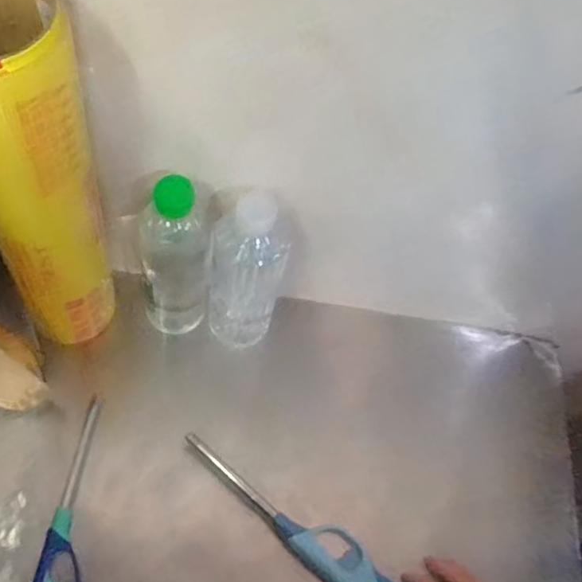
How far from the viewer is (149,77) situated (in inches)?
16.51

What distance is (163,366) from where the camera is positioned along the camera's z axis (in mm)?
637

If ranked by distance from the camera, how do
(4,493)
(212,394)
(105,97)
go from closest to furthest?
(105,97), (4,493), (212,394)

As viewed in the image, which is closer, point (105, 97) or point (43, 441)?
point (105, 97)

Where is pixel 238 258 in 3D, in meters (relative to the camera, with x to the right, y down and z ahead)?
(-0.048, -0.027, 0.520)

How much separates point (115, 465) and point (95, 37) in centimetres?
39.0

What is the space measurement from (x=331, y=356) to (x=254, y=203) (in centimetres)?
23.4

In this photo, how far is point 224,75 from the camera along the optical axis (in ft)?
1.393

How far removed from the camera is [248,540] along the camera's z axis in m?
0.559

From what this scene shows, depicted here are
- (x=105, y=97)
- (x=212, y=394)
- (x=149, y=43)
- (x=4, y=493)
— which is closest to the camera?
(x=149, y=43)

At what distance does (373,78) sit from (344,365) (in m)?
0.315

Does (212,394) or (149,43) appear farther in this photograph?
(212,394)

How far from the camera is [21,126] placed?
1.134 ft

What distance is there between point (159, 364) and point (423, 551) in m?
0.298

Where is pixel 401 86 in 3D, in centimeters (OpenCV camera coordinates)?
(6.8, -13.7, 44.4)

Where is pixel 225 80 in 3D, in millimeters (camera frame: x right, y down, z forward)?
(-48, -144, 429)

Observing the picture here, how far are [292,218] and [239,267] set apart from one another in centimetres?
6.6

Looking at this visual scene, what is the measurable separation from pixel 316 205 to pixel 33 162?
24.7 cm

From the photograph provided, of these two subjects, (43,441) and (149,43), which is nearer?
(149,43)

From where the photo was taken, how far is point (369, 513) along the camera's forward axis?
23.61 inches

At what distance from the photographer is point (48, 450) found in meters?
0.575

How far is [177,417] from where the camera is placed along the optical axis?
2.022ft

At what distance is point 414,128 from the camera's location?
47.6 centimetres
